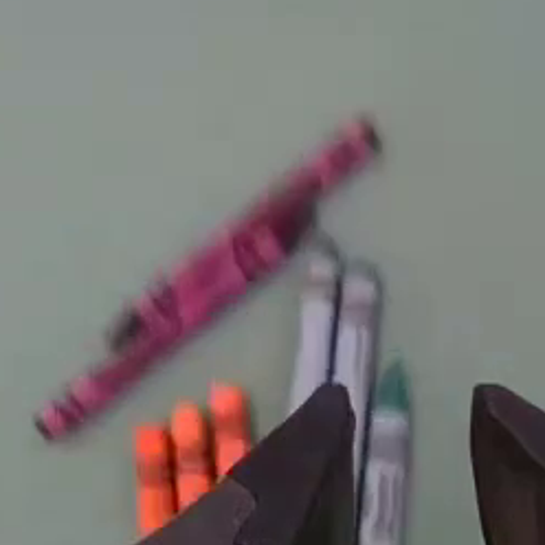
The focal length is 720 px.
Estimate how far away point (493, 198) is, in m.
0.188
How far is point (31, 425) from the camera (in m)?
0.201
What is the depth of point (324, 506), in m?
0.073
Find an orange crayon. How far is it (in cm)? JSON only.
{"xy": [150, 436], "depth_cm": 18.8}
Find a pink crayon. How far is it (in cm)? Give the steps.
Location: (262, 245)
Edges: (39, 430), (310, 206)
Size in pixels = sqrt((310 - 39)^2 + (430 - 206)^2) = 352 px
Physical size ≈ 9.9 cm
Distance from the camera = focal length * physical size / size in pixels = 720 * 9.9 / 352 = 20.2 cm
